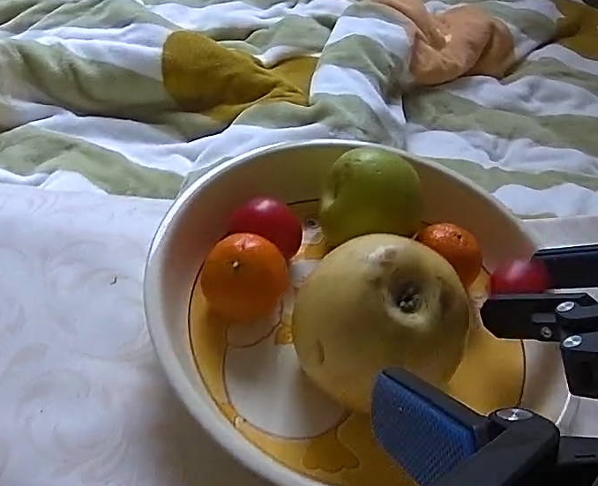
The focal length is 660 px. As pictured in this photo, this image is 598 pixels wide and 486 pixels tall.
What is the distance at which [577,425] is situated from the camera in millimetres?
286

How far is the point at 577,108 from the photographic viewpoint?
827 millimetres

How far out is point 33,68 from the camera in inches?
25.04

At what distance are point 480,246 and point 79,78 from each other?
48.6cm

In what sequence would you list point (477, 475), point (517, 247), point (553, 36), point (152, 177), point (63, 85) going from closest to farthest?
point (477, 475) < point (517, 247) < point (152, 177) < point (63, 85) < point (553, 36)

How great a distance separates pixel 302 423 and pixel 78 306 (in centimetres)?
11.1

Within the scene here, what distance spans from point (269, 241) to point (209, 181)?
4.5cm

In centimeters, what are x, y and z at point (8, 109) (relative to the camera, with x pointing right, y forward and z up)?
(-29.4, 61.7, 13.8)

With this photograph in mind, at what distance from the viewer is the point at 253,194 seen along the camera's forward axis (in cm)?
31.8

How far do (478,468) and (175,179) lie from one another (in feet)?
1.767

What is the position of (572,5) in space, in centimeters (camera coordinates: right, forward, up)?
(51.0, 105.8, 41.1)

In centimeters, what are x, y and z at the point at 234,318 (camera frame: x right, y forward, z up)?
(-2.7, 27.5, -3.2)

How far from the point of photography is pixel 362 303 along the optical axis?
0.235m

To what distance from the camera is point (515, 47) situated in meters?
0.889

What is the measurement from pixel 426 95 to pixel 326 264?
59.9 cm

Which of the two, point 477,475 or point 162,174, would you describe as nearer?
point 477,475

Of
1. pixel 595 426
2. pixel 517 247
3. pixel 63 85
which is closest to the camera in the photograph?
pixel 595 426

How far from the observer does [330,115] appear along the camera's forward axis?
602mm

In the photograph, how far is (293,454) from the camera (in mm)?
245

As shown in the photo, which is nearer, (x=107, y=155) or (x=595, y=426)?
(x=595, y=426)

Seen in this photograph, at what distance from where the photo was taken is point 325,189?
310mm

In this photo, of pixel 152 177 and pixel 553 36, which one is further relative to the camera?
pixel 553 36

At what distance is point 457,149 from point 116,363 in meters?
0.564
